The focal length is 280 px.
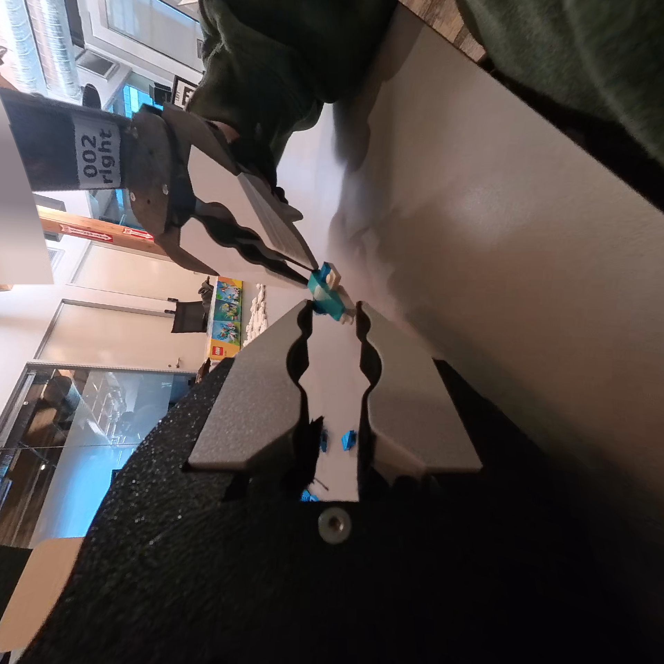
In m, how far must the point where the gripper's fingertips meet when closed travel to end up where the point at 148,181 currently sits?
0.153

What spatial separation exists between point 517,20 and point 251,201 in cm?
12.2

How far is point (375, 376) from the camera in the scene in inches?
3.80

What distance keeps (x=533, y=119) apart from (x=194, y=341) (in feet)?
15.544

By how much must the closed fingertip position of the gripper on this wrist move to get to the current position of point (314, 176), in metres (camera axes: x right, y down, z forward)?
(-0.019, -0.155, 0.152)

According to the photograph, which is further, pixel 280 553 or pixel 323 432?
pixel 323 432

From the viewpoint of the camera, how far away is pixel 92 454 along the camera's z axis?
10.196 ft

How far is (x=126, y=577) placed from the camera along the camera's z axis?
0.044 m

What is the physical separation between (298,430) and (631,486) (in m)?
0.079

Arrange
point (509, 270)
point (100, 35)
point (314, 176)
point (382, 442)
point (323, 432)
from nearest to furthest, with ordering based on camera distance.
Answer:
point (382, 442)
point (509, 270)
point (323, 432)
point (314, 176)
point (100, 35)

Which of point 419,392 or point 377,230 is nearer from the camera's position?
point 419,392

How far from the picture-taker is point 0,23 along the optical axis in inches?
113.09

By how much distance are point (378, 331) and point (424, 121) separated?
0.408 ft

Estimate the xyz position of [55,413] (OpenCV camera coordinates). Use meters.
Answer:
(-3.141, 0.928, 3.161)

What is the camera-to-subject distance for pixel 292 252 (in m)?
0.151

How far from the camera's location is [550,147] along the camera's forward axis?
90 millimetres

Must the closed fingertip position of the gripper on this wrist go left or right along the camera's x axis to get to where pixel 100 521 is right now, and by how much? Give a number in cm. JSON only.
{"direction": "left", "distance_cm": 4.5}

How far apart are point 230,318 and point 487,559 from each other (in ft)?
2.121

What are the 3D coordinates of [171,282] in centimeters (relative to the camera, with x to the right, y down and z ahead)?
(-269.4, -83.1, 466.2)

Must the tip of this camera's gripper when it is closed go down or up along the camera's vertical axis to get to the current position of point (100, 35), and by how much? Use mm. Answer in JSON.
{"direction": "up", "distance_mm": 4548}

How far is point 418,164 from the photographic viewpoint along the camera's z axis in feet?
0.489

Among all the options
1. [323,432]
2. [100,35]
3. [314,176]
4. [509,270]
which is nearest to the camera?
[509,270]

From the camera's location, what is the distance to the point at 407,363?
0.305ft

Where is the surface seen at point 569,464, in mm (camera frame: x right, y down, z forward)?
(64, 36, 75)

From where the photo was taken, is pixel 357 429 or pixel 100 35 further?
pixel 100 35

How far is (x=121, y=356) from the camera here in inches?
147.53

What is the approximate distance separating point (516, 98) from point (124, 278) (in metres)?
5.421
